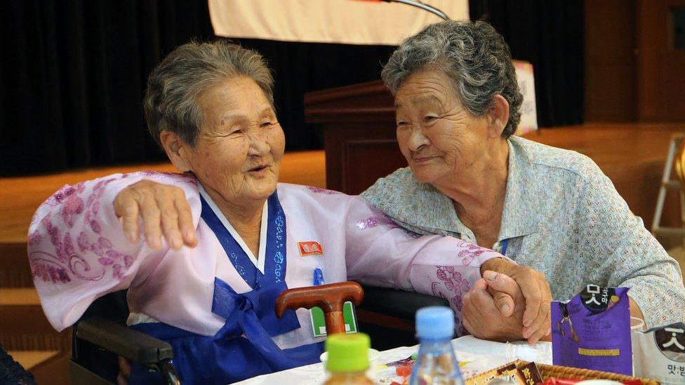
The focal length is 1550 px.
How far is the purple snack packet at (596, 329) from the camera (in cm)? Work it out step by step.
Endpoints: (591, 284), (591, 370)
True size ≈ 8.4 cm
Apparent size = 370 - 284 = 86 px
Distance from the camera = focal length * true size / apparent size = 1550 * 8.4 / 86 = 151.4 cm
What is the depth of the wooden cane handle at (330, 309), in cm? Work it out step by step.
Endpoints: (275, 309), (363, 297)
True size ≈ 9.6 cm
Apparent size = sqrt((363 - 275)^2 + (309 - 297)^2) = 89 px
Distance from the camera = focal length * true size / apparent size = 1550 * 9.6 / 89 = 167.2 cm
